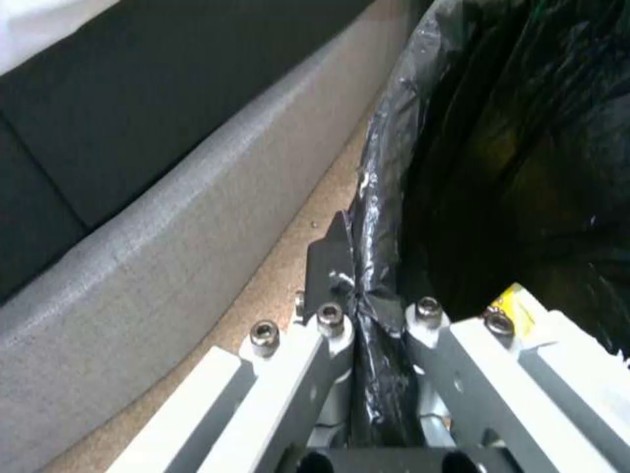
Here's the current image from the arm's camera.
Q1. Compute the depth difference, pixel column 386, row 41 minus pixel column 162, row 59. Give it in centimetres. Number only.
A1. 33.7

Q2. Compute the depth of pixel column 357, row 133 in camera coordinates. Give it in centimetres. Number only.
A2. 64.3

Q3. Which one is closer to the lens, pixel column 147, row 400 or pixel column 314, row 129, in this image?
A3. pixel column 147, row 400

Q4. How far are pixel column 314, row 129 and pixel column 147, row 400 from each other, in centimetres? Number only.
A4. 37.5

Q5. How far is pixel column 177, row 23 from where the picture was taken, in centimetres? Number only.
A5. 29.0

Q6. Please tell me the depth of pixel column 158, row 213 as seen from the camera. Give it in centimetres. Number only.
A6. 32.8

